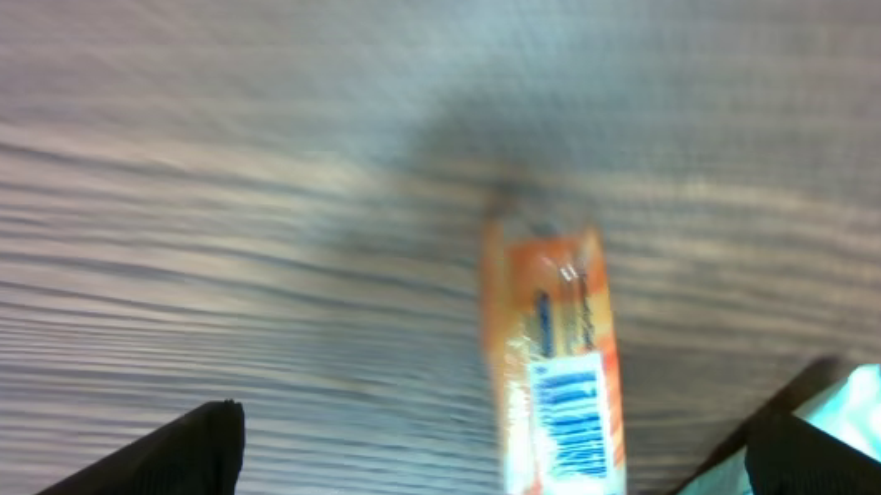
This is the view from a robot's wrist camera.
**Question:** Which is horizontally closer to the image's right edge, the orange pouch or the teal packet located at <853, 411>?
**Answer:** The teal packet

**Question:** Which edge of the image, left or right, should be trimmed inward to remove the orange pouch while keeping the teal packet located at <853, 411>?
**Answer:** Left

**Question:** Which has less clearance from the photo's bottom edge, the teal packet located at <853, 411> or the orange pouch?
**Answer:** The teal packet

